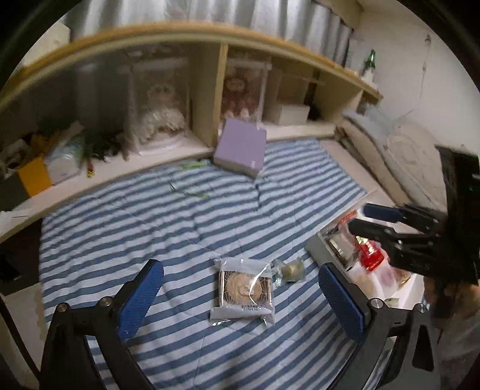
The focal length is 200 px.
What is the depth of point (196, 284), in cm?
24.8
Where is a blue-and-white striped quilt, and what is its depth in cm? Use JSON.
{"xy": [97, 240], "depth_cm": 24.6}
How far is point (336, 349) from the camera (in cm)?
21.7
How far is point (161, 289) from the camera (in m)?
0.230
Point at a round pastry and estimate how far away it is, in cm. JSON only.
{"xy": [242, 287], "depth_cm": 24.0}
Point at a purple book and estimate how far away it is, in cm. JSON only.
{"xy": [240, 149], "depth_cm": 41.6}
